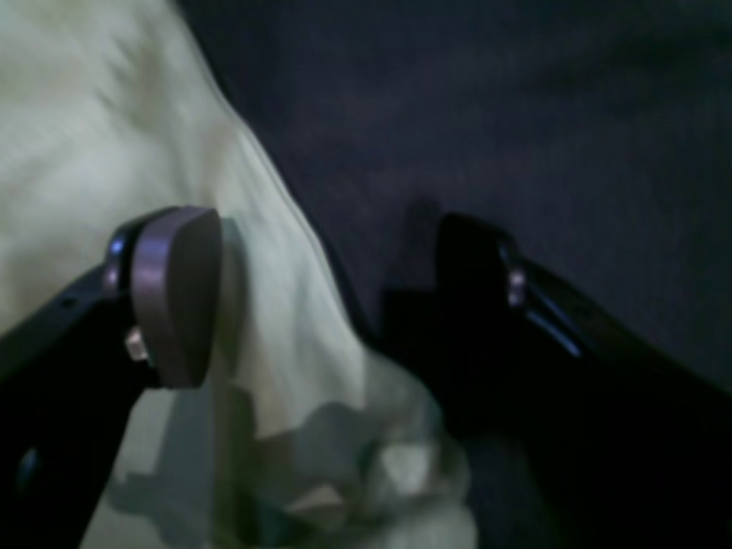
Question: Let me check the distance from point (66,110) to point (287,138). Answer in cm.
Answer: ~7 cm.

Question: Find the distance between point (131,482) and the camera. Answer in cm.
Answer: ~12 cm.

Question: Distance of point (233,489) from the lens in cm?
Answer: ~12 cm.

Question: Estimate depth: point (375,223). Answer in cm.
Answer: ~13 cm.

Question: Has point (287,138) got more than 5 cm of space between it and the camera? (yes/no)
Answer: Yes.

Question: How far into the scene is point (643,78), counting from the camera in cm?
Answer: ~13 cm.

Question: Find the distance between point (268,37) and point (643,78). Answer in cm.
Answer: ~11 cm.

